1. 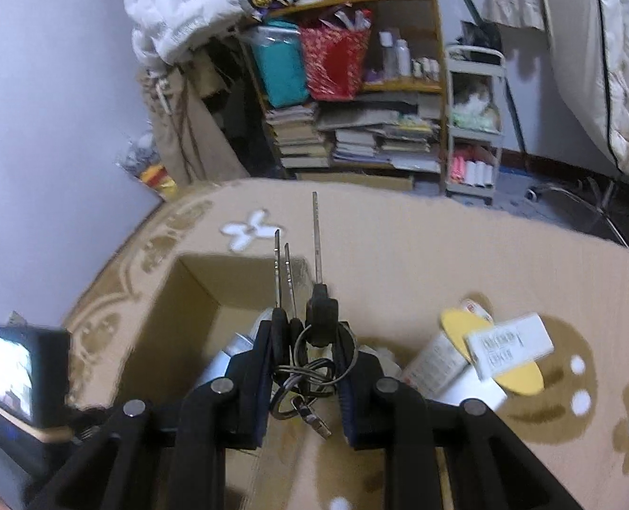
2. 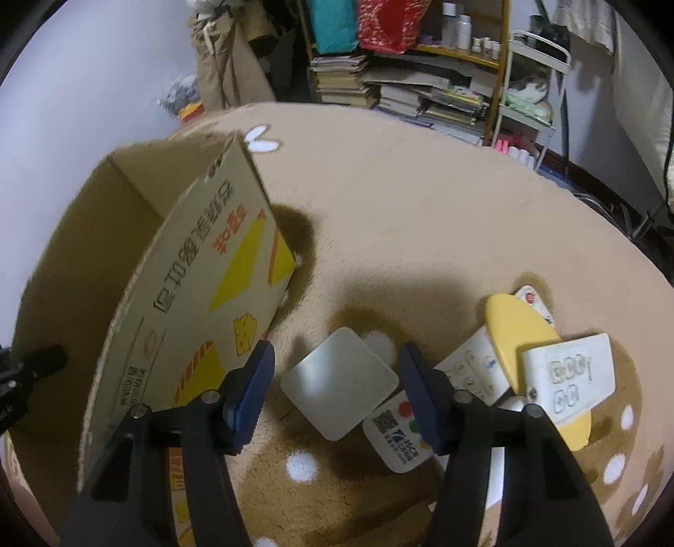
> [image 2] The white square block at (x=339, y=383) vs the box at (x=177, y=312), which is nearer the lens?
the box
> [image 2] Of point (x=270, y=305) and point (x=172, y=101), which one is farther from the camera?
point (x=172, y=101)
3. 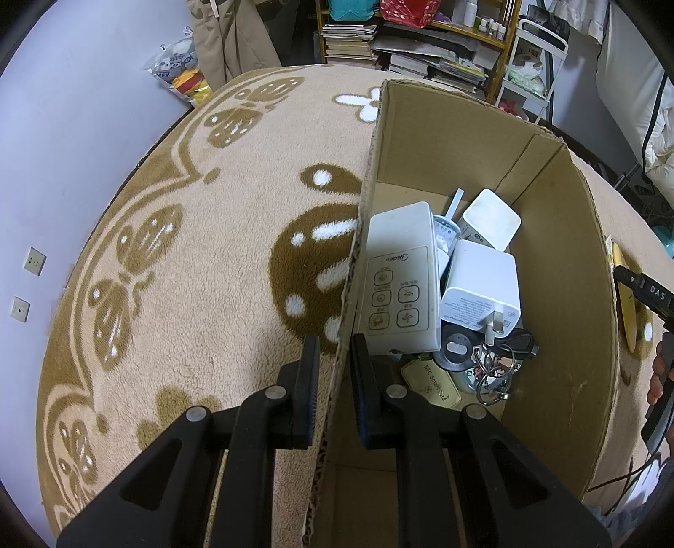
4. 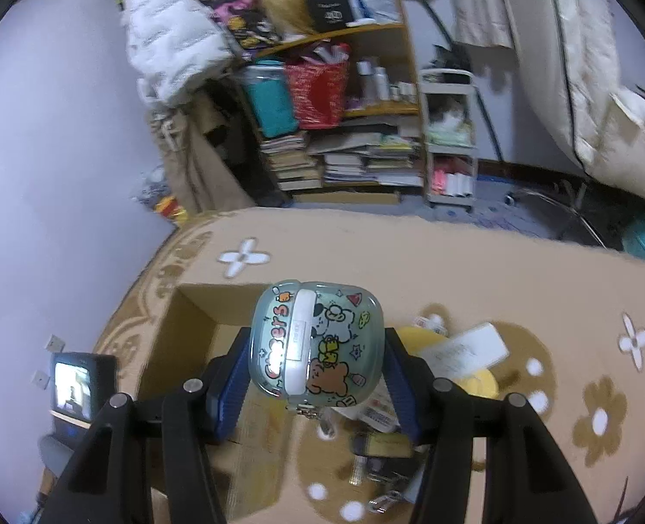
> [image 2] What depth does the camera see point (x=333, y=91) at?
79.2cm
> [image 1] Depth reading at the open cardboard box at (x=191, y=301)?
29.7cm
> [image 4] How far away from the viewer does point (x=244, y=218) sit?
56.9cm
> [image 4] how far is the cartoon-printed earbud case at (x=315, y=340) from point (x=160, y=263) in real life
61.0cm
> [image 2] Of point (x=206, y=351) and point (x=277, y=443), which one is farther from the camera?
point (x=277, y=443)
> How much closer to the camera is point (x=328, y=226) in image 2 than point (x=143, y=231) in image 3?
3.7cm
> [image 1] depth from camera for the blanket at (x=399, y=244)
38.0cm
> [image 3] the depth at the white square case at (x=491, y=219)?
17.9cm
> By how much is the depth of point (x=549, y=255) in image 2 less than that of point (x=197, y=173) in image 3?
9.4cm
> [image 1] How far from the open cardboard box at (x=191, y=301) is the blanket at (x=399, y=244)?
27.0cm
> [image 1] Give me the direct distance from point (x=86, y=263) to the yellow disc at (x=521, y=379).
142.7cm
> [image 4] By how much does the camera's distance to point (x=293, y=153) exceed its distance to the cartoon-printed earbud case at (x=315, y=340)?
95.0cm
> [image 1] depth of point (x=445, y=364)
25.2cm
